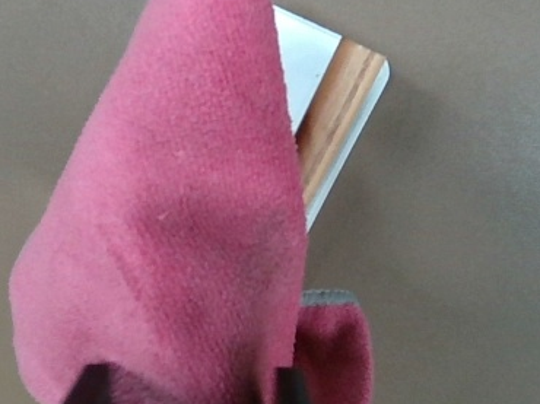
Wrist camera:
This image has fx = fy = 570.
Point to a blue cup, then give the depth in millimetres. not in this picture
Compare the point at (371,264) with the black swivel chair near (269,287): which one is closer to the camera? not in this picture
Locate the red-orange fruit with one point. no red-orange fruit in this image
